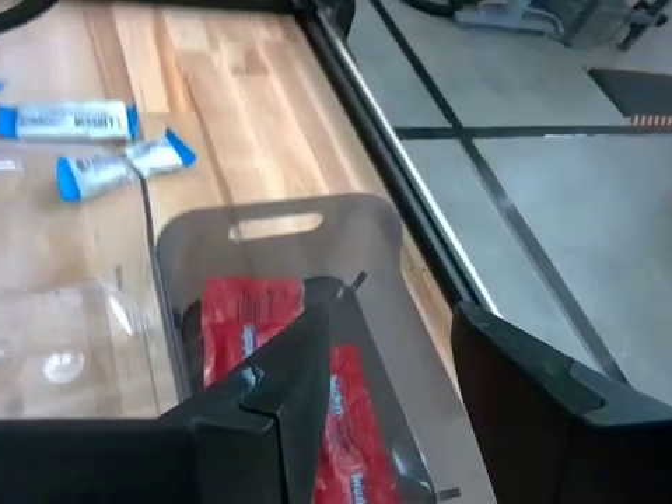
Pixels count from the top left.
**Question:** How far ahead, along the approach direction, is the red candy packet located at (248, 305) from the gripper fingers in centimetres?
**Answer:** 15.6

**Question:** does the gripper's pointing line pass within 4.7 centimeters of the red candy packet located at (248, 305)
(Y/N)
**Answer:** N.

